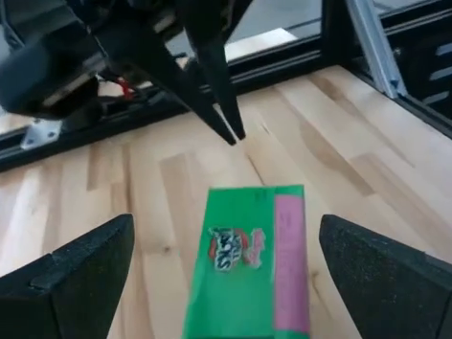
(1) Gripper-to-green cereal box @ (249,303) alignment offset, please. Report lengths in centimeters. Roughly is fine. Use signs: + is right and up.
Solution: (1, -2)
